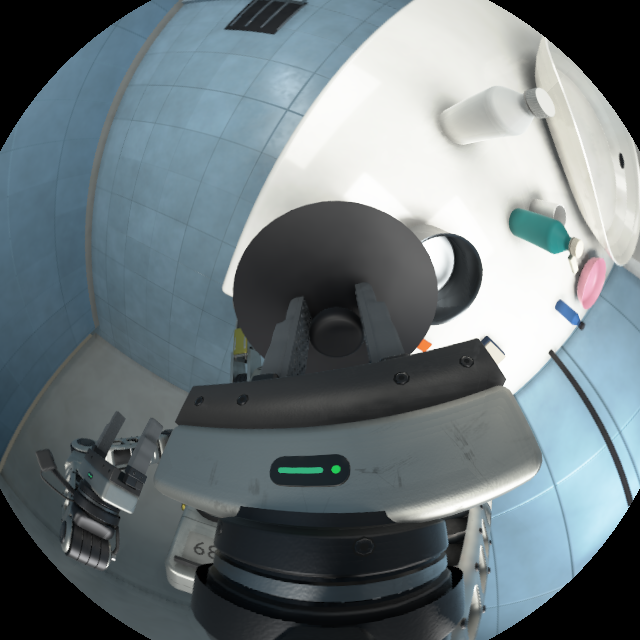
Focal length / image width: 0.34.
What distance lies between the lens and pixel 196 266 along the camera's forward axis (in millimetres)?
1335

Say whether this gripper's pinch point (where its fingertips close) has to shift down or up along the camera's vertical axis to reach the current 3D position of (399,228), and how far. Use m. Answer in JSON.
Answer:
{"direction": "up", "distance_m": 0.046}

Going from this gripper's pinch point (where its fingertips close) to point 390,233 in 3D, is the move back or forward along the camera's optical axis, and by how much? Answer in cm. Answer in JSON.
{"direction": "back", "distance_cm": 2.6}

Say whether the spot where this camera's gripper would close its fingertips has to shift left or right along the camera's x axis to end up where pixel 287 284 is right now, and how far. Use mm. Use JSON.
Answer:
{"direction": "left", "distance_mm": 31}

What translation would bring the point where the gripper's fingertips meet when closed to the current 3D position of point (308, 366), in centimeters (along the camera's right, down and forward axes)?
(-1.9, 5.4, 3.9)

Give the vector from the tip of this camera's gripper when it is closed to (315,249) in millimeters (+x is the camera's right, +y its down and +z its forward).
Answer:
(-12, -32, -19)

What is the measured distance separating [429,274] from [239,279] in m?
0.137

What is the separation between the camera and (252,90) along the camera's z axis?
695 millimetres

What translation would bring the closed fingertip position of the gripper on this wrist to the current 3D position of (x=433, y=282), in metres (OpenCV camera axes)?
(0.074, -0.015, -0.009)

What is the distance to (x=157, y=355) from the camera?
6.199ft

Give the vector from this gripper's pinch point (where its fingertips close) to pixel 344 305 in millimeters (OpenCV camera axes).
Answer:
(9, 2, 1)

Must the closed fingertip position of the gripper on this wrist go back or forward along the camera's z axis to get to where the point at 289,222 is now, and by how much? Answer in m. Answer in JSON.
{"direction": "back", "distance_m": 0.026}

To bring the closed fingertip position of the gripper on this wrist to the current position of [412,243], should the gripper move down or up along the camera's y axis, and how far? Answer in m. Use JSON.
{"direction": "up", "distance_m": 0.038}

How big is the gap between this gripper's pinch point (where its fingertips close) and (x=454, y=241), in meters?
0.320

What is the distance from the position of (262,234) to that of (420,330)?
14.1 centimetres

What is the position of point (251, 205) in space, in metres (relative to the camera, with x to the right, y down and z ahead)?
(-0.402, -0.672, 1.115)

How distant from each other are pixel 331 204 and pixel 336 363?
0.128m

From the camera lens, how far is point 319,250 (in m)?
0.133

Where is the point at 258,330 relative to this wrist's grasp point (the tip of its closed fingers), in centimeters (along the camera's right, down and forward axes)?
(-5.9, 2.1, 2.0)

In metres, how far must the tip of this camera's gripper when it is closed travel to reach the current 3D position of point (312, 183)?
0.274
